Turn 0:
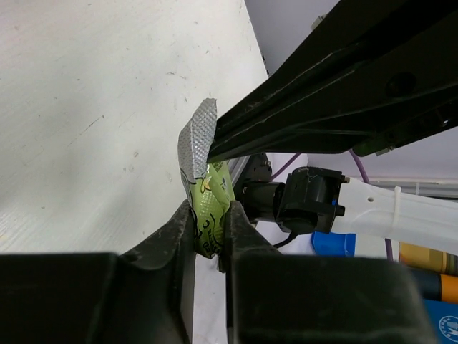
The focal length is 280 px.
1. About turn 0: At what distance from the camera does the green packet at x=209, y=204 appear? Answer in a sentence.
The distance between the lens and the green packet at x=209, y=204 is 0.125 meters.
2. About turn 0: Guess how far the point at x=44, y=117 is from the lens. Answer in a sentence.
The point at x=44, y=117 lies at roughly 0.208 meters from the camera.
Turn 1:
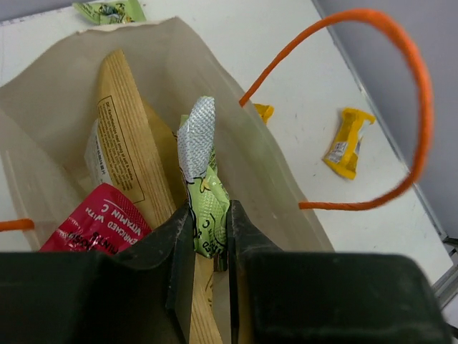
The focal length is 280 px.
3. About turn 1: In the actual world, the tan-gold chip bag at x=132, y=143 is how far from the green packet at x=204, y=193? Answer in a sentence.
The distance from the tan-gold chip bag at x=132, y=143 to the green packet at x=204, y=193 is 0.074 meters.
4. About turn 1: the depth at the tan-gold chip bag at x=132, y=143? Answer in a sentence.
From where the picture was taken, the tan-gold chip bag at x=132, y=143 is about 0.174 meters away.
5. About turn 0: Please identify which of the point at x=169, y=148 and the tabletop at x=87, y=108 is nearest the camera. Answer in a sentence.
Of the point at x=169, y=148 and the tabletop at x=87, y=108, the lower depth value goes to the tabletop at x=87, y=108.
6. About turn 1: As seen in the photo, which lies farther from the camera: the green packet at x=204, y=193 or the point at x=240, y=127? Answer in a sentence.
Of the green packet at x=204, y=193 and the point at x=240, y=127, the more distant from the viewpoint is the point at x=240, y=127.
